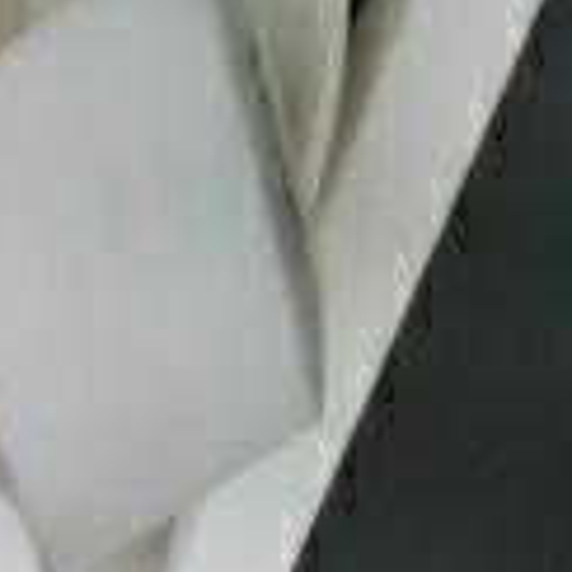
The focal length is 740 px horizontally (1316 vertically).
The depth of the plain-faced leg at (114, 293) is 7.9 centimetres.
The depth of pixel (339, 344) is 15.1 centimetres.
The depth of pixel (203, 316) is 8.0 centimetres.
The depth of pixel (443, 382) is 18.9 centimetres.
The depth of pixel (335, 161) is 14.6 centimetres.
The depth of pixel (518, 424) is 19.3 centimetres.
